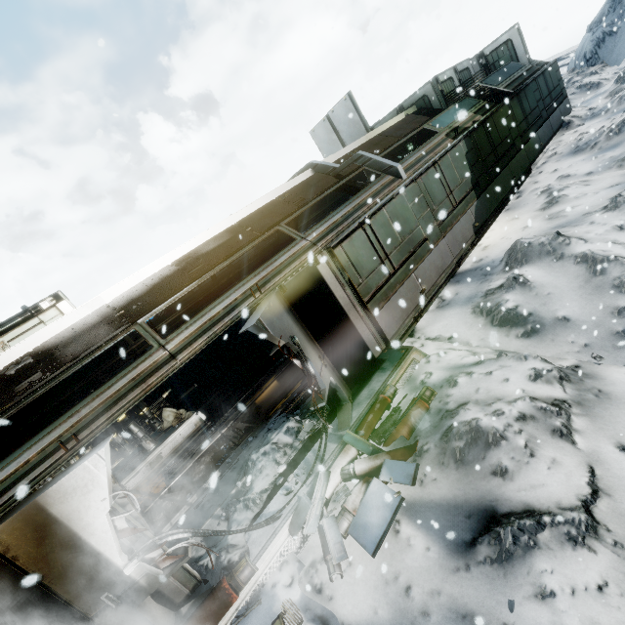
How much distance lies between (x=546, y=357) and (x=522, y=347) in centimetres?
43

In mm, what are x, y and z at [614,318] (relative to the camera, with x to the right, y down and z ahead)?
(4949, 104, 5117)

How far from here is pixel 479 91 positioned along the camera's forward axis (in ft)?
41.8

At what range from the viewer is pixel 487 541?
10.8ft

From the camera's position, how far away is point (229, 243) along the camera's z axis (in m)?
7.76

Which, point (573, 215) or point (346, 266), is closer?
point (346, 266)

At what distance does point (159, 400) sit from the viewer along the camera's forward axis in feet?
39.3

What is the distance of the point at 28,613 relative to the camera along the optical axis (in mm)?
3725

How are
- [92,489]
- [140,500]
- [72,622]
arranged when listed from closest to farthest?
[92,489]
[72,622]
[140,500]

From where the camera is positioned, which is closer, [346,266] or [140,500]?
[346,266]

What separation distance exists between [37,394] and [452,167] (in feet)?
35.8

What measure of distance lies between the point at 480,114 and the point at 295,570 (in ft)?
46.5

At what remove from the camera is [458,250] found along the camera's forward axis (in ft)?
29.7

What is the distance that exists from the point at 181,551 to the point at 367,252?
6.14 metres

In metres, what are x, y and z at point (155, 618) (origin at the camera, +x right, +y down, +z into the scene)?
(-2.05, 4.01, 4.09)

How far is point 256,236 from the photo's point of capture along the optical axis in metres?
7.93

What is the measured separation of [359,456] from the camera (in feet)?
17.6

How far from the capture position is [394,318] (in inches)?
289

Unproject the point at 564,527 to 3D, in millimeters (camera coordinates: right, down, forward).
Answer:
(2409, 2055, 2982)

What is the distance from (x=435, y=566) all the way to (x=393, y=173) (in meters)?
8.35

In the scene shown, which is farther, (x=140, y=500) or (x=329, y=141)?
(x=329, y=141)

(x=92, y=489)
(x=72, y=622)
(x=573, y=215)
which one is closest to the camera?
(x=92, y=489)

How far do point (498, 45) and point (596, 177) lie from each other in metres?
9.72
